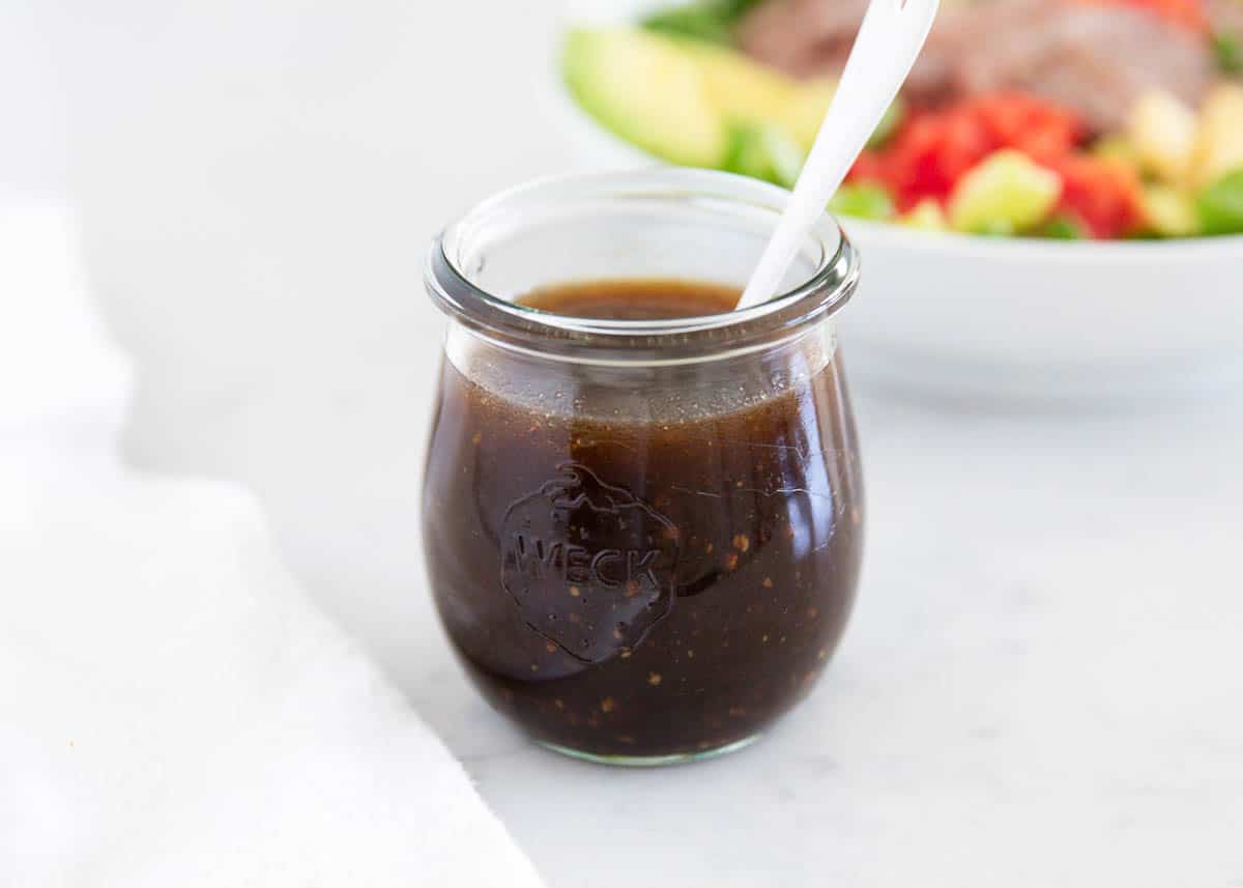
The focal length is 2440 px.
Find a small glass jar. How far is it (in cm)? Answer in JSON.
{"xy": [641, 467], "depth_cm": 37.1}
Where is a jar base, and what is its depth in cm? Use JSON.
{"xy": [651, 758], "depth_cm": 40.0}
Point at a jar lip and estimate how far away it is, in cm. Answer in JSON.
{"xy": [645, 331], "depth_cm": 36.2}
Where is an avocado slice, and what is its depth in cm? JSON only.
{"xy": [686, 94], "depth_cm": 61.3}
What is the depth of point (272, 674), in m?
0.41
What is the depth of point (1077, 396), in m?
0.52
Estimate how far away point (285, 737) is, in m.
0.39
